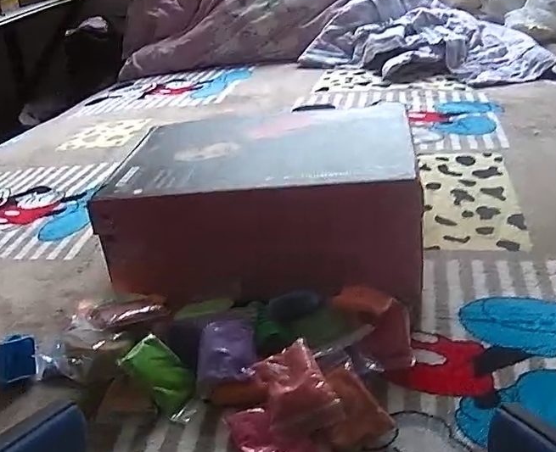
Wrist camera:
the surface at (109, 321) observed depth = 18 in
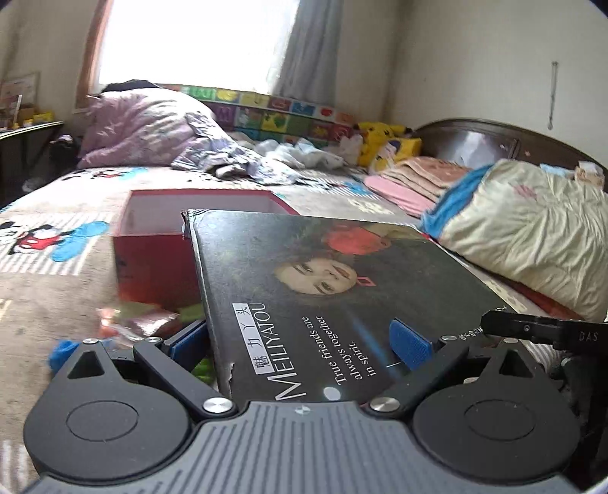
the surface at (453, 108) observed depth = 56 in
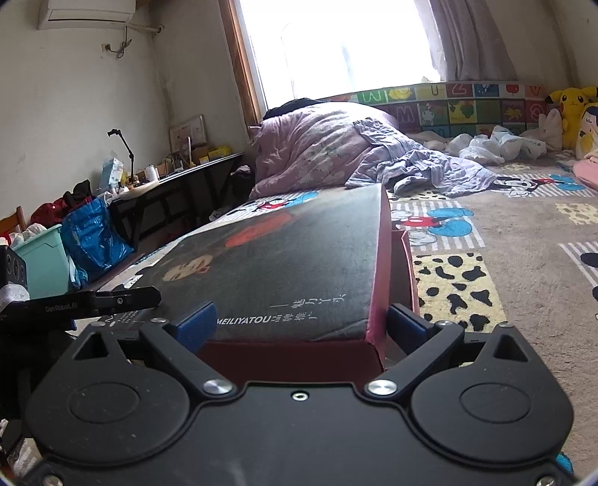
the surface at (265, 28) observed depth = 58 in
